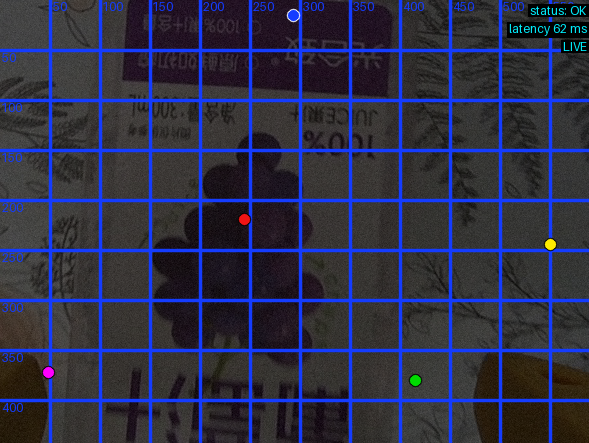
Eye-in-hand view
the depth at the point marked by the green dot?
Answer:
The camera is separated from the point marked by the green dot by 14.4 cm.
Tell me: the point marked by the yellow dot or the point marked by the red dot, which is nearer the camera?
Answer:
Looking at the point marked by the yellow dot and the point marked by the red dot, the camera sits closer to the point marked by the red dot.
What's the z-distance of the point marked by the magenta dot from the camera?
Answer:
Relative to the camera, the point marked by the magenta dot sits at a depth of 14.0 cm.
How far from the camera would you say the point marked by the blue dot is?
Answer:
The camera depth at the point marked by the blue dot is 9.7 cm.
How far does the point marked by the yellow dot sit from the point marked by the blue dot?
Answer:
Straight-line distance, the point marked by the blue dot to the point marked by the yellow dot: 9.4 cm.
